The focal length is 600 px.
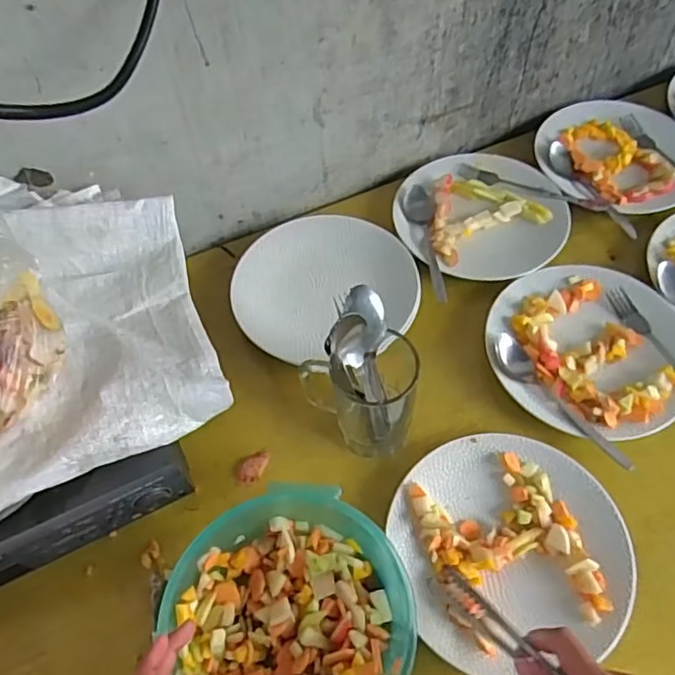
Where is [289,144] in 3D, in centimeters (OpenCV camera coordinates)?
(-5.4, -21.6, 67.4)

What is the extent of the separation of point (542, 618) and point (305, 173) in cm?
53.0

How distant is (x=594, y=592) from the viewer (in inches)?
19.37

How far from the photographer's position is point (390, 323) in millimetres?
643

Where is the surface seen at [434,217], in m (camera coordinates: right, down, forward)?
(0.116, -0.143, 0.721)

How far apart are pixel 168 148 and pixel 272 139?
11.4cm

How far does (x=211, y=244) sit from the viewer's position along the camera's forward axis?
2.443ft

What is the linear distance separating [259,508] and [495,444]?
0.738ft

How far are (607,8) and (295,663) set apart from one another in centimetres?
78.7

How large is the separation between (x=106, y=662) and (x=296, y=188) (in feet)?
1.751

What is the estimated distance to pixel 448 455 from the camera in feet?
1.842

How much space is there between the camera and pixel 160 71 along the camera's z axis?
0.540 meters

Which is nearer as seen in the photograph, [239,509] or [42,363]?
[42,363]

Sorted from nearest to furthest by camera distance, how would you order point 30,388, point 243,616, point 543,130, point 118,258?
point 30,388
point 243,616
point 118,258
point 543,130

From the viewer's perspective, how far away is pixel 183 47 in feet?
1.747

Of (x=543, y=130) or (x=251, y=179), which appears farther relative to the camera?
(x=543, y=130)

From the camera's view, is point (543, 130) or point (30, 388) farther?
point (543, 130)

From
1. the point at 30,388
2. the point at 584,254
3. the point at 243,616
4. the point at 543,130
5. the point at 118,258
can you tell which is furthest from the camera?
the point at 543,130

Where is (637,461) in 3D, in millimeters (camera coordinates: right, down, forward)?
(281, 116, 564)

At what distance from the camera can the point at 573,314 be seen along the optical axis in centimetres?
64.7

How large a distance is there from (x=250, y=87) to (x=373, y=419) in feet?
1.137

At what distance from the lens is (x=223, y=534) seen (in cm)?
51.5

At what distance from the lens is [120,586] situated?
542 mm
